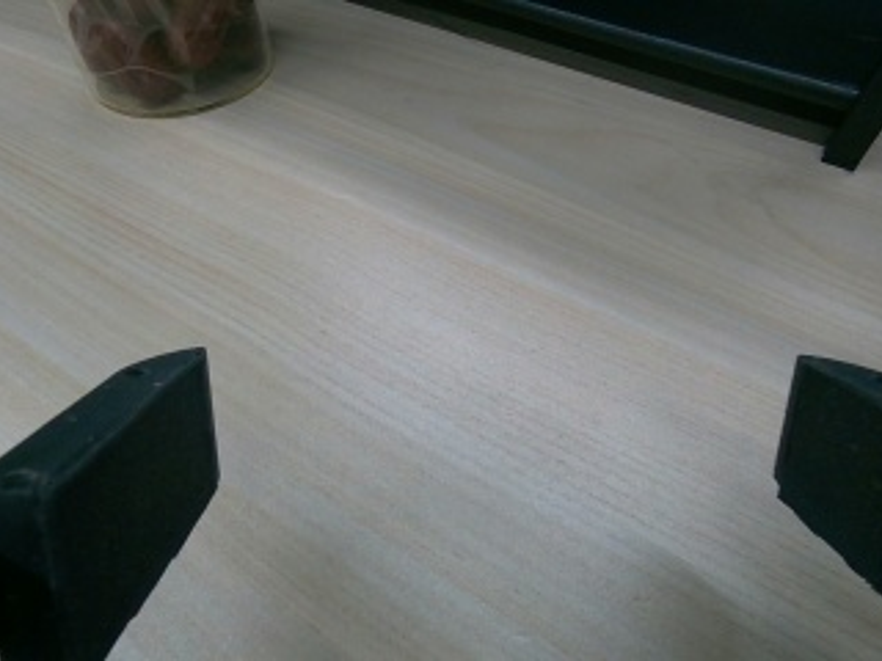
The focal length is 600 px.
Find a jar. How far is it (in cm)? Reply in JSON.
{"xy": [172, 53], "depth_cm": 18.4}
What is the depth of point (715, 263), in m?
0.157
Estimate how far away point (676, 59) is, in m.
0.192
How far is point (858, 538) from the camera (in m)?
0.074
